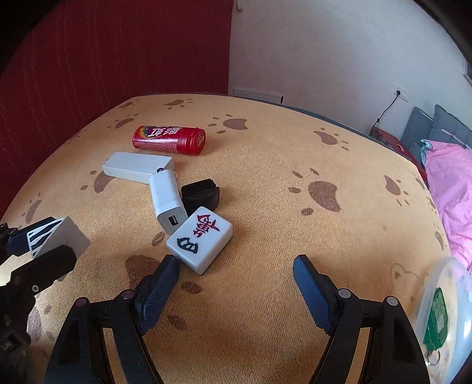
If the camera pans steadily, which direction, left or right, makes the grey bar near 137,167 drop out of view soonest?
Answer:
Right
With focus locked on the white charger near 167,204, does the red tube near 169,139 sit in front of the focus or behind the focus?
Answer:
Behind the focus
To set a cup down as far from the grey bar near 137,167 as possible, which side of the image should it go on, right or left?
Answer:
Right
